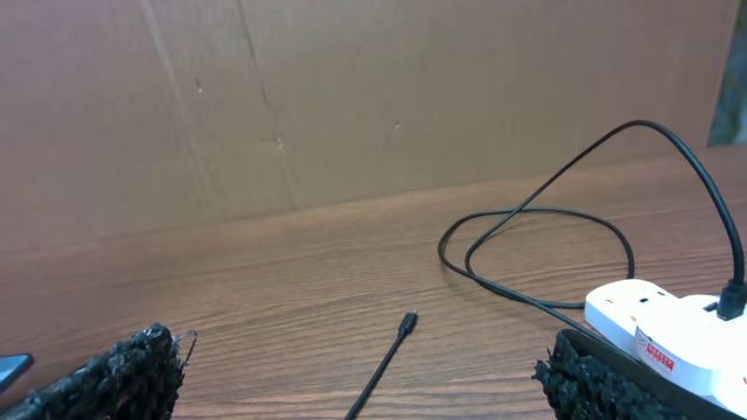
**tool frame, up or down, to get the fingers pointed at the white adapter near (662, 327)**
down

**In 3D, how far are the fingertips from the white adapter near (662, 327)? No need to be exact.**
248 mm

